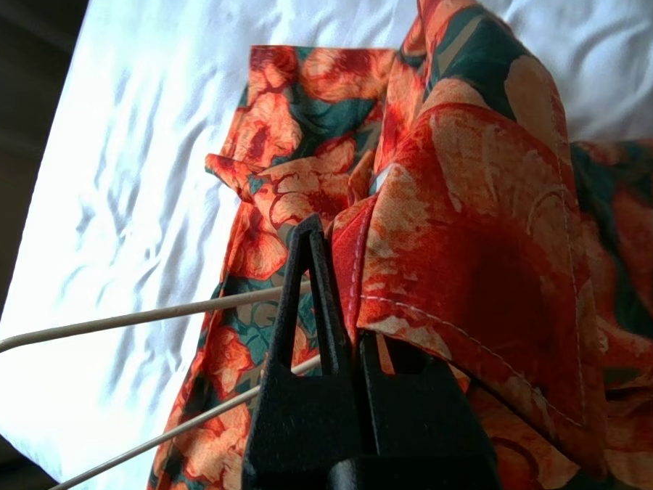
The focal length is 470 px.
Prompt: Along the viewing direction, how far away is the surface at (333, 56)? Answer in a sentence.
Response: The surface at (333, 56) appears at a camera distance of 472mm.

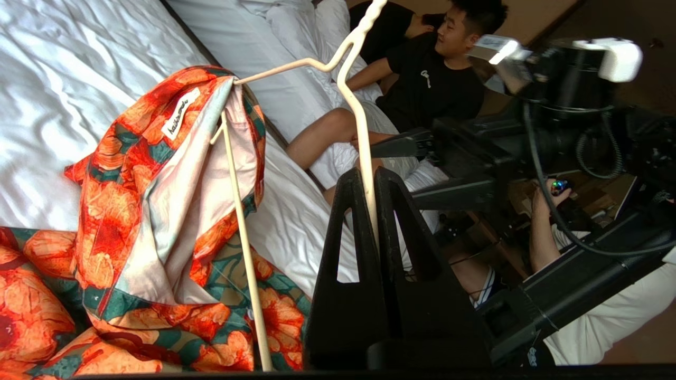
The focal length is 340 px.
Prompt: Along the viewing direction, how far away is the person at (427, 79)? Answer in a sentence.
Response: The person at (427, 79) appears at a camera distance of 1441mm.

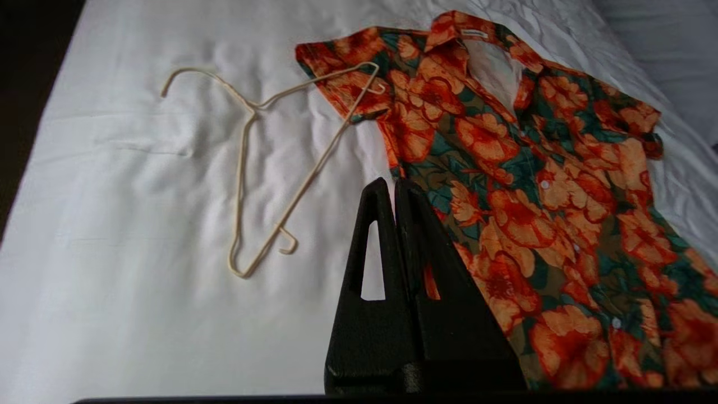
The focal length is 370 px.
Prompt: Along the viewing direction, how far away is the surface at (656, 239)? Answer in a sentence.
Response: The surface at (656, 239) appears at a camera distance of 552mm.

